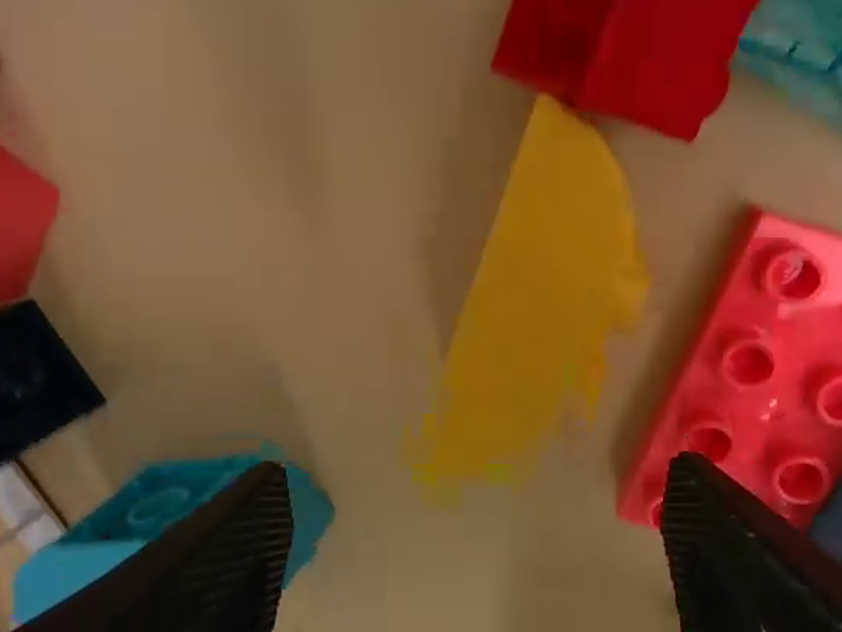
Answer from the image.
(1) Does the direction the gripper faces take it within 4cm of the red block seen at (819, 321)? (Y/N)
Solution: N
